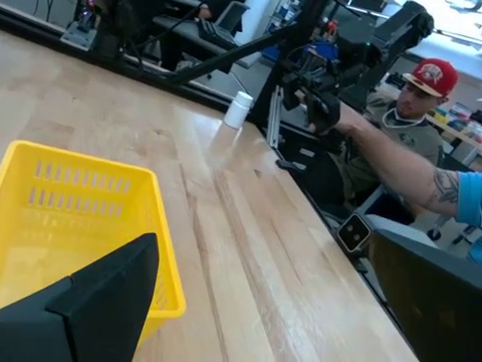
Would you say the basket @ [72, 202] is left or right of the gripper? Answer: Going by the photo, left.
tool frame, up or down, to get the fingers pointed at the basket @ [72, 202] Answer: It's down.
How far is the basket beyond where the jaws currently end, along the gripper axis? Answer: Estimated 161 mm.
